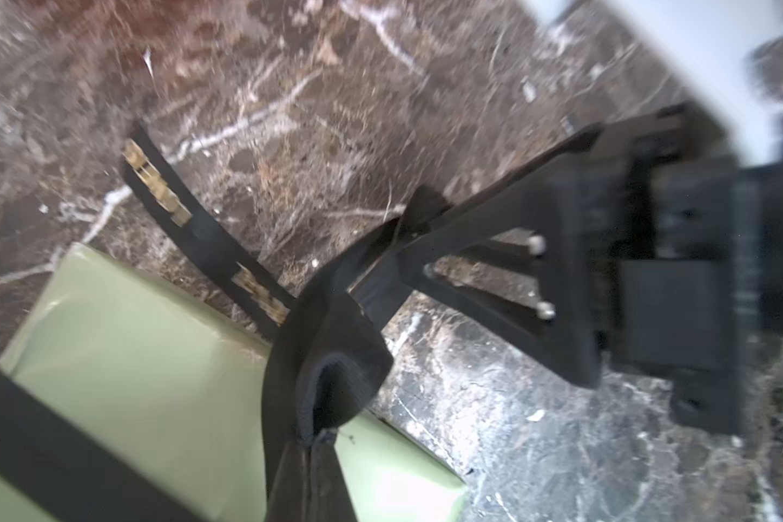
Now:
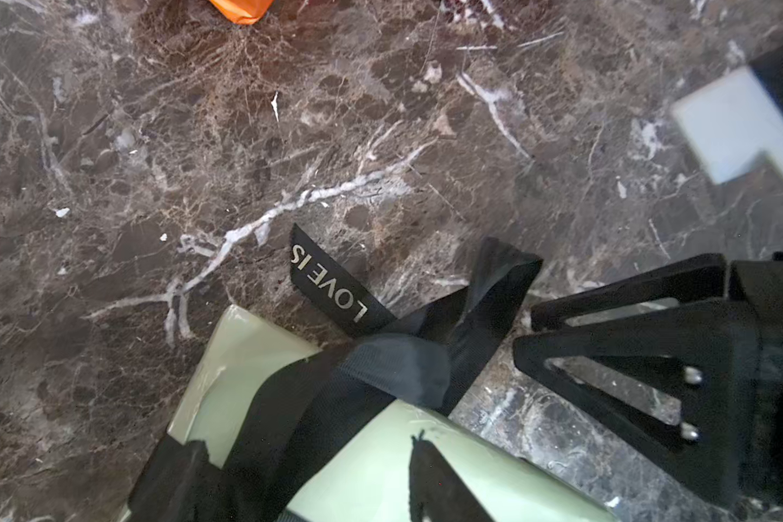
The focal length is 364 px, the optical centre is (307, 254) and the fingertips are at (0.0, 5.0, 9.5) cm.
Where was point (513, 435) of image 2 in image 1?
[422, 360]
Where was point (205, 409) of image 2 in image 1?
[36, 341]
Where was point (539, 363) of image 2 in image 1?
[419, 272]
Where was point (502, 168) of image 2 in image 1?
[395, 88]
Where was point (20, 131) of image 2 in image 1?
out of view
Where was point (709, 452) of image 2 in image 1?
[564, 329]
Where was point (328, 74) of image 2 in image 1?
[201, 21]
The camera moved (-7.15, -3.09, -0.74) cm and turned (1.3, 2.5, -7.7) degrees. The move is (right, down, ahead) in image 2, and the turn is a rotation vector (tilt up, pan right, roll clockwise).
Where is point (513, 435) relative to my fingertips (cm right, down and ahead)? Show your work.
Match in image 1: (422, 360)
Lens distortion: small
Without the rotation = (422, 360) rotated by (-1.3, -2.5, 7.7) degrees = (390, 381)
Disparity in x = 390 − 513 = -123 px
Pixels from centre = 390 − 307 = 83 px
Depth = (focal length × move right − pixels from centre × move ahead) / disparity = (364 × (-7.15) − 83 × (-0.74)) / (-123) = (-2602.6 − (-61.42)) / (-123) = -2541.18 / (-123) = 20.7 cm
Right of the camera ≈ 11.7 cm
Down from the camera ≈ 9.6 cm
From the fingertips = (right, down, depth) − fingertips = (11.7, 9.6, 20.7) − (0.0, 5.0, 9.5) = (11.7, 4.6, 11.2) cm
Between the fingers? no
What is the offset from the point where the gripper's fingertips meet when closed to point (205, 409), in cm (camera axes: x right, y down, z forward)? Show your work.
Match in image 1: (36, 341)
Lens distortion: small
Without the rotation = (36, 341) rotated by (-1.3, -2.5, 7.7) degrees = (-1, 313)
Disparity in x = -1 − 205 = -206 px
Pixels from centre = -1 − 307 = -308 px
Depth = (focal length × move right − pixels from centre × move ahead) / disparity = (364 × (-7.15) − (-308) × (-0.74)) / (-206) = (-2602.6 − 227.92) / (-206) = -2830.52 / (-206) = 13.7 cm
Right of the camera ≈ -3.8 cm
Down from the camera ≈ 5.5 cm
From the fingertips = (right, down, depth) − fingertips = (-3.8, 5.5, 13.7) − (0.0, 5.0, 9.5) = (-3.8, 0.5, 4.2) cm
Between the fingers? no
